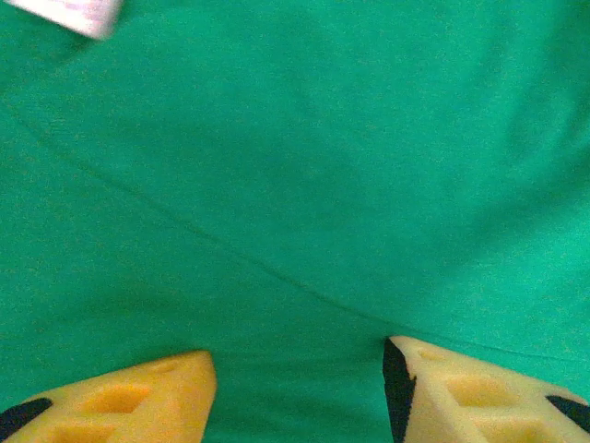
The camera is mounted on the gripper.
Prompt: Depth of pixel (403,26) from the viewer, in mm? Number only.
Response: 82

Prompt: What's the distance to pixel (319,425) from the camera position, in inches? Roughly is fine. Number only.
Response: 4

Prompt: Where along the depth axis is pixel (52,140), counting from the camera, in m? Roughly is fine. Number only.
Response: 0.08

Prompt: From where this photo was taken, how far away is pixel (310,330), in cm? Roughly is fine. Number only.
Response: 9

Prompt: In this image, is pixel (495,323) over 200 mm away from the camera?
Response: Nope

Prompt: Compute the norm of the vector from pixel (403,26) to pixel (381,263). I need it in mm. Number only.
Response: 57

